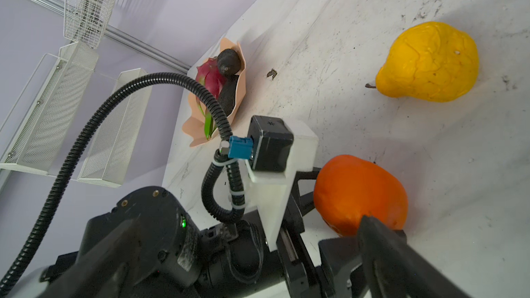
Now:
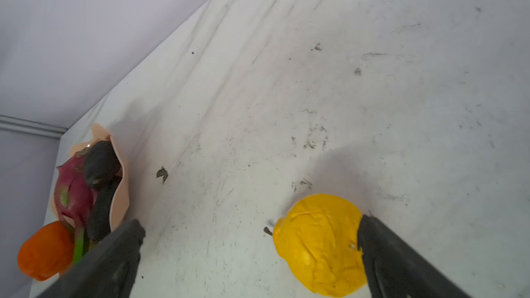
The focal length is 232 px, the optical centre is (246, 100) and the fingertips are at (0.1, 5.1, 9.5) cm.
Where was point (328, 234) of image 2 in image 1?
[434, 36]
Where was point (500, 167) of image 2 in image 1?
out of view
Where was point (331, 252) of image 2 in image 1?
[436, 48]
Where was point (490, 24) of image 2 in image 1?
out of view
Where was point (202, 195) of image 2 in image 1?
[307, 79]
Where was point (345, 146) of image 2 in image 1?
[460, 7]
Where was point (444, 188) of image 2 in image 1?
out of view
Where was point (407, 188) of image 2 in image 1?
out of view
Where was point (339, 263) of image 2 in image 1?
[442, 58]
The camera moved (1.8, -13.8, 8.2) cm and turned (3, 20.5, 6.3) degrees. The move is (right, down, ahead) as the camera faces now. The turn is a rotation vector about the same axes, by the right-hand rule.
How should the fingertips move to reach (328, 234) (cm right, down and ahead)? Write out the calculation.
Same point in image 1: (434, 36)
Lens distortion: small, but non-square pixels can throw off triangulation
Depth by eye ≈ 16.1 cm
Right of the camera ≈ 5.7 cm
Down from the camera ≈ 8.7 cm
From the fingertips = (right, down, depth) - fingertips = (5.7, 8.7, 16.1) - (0.1, 5.1, 9.5) = (5.6, 3.6, 6.6) cm
Would the fingertips close on that exact spot? no
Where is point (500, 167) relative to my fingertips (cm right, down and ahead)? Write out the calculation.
Same point in image 1: out of view, so can't triangulate
Depth by eye ≈ 16.2 cm
Right of the camera ≈ 17.8 cm
Down from the camera ≈ 4.4 cm
From the fingertips = (right, down, depth) - fingertips = (17.8, 4.4, 16.2) - (0.1, 5.1, 9.5) = (17.7, -0.7, 6.7) cm
Would the fingertips close on that exact spot? no
